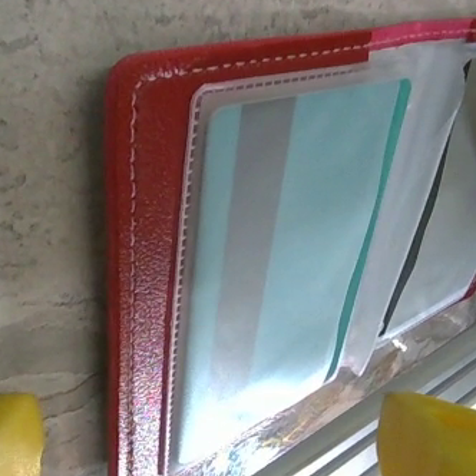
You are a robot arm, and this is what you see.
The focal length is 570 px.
In the plane perpendicular to the gripper's axis, the tool must move to align with the red card holder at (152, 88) by 0.009 meters to the left and 0.053 meters up.
The gripper's remaining advance to be level with the red card holder is 0.012 meters.
